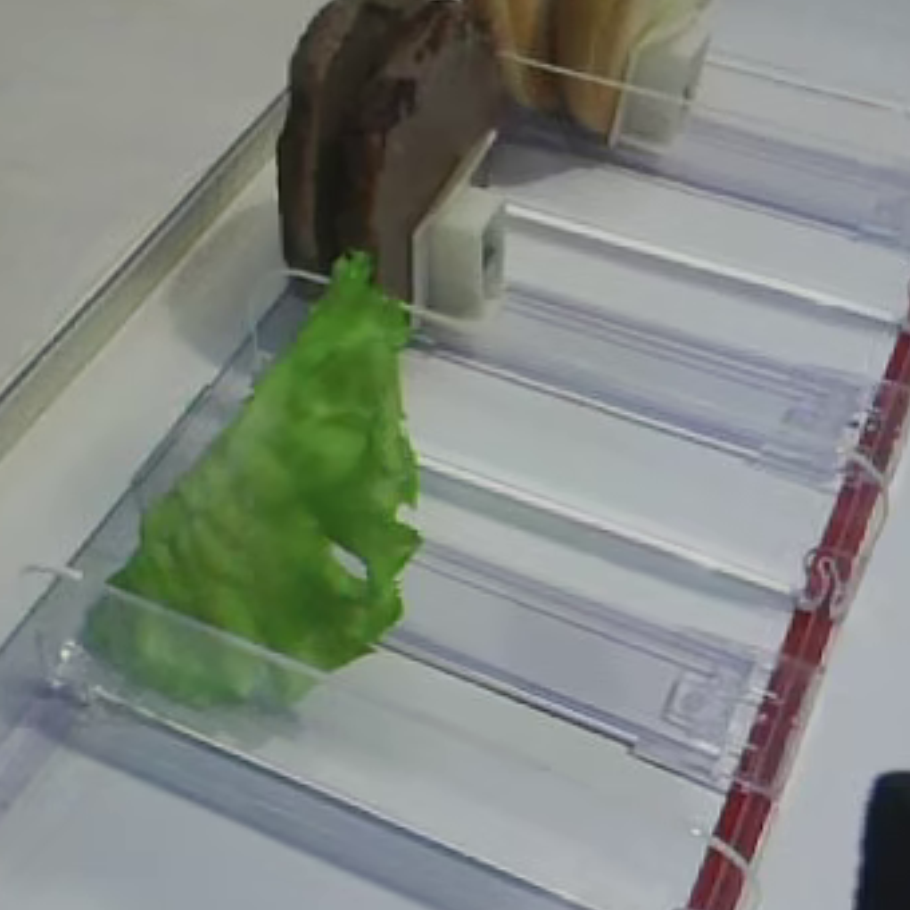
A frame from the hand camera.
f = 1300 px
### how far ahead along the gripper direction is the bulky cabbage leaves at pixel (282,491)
173 millimeters

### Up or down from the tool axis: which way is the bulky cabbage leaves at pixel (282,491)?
down

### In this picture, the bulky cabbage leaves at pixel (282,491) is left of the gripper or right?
left

